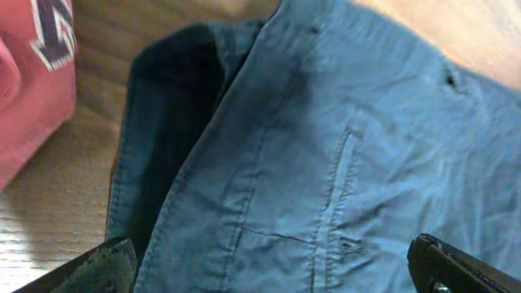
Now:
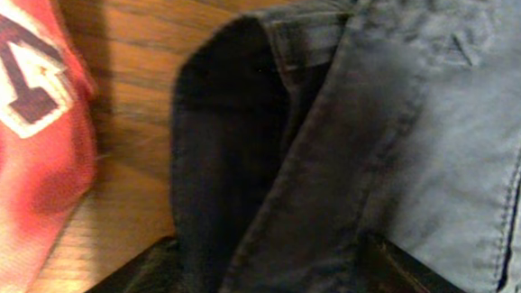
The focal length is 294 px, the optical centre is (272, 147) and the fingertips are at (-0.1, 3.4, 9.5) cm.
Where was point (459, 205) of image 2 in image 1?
[311, 159]
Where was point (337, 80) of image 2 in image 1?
[250, 65]
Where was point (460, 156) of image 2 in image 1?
[314, 129]
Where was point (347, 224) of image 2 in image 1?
[250, 161]
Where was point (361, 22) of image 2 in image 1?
[265, 35]
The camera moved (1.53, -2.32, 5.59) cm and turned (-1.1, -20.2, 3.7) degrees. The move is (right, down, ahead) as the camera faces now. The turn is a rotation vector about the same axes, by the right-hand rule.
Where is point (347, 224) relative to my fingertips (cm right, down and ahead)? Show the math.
Match in image 1: (250, 161)
Lens distortion: small
Corrected for the turn = (250, 161) rotated by (1.1, 20.2, -3.7) degrees = (357, 154)
Disparity in y = 154 - 224 = -70 px
Pixels from centre = 154 - 147 = 7 px
Depth = (focal length · move down - pixels from centre · move ahead) / disparity = (294 · (-2.32) - 7 · 5.59) / (-70) = (-682.08 - 39.13) / (-70) = -721.21 / (-70) = 10.3 cm
Right of the camera = (x - centre x) · depth / focal length = (347 - 272) · 10.3 / 294 = 2.6 cm
Down from the camera = (y - centre y) · depth / focal length = (224 - 147) · 10.3 / 294 = 2.7 cm
From the fingertips = (right, down, depth) - fingertips = (2.6, 2.7, 10.3) - (-0.1, 3.4, 9.5) = (2.7, -0.7, 0.8) cm
If I closed now, would that point be between the fingertips? maybe
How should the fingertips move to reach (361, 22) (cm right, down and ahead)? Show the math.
Match in image 1: (265, 35)
Lens distortion: small
Corrected for the turn = (265, 35) rotated by (1.1, 20.2, -3.7) degrees = (364, 20)
Disparity in x = 364 - 361 = 3 px, too small to triangulate
Depth by eye ≈ 9.1 cm
Right of the camera = (x - centre x) · depth / focal length = (361 - 272) · 9.1 / 294 = 2.8 cm
Down from the camera = (y - centre y) · depth / focal length = (22 - 147) · 9.1 / 294 = -3.9 cm
From the fingertips = (right, down, depth) - fingertips = (2.8, -3.9, 9.1) - (-0.1, 3.4, 9.5) = (2.9, -7.3, -0.4) cm
If I closed now, would that point be between the fingertips? no
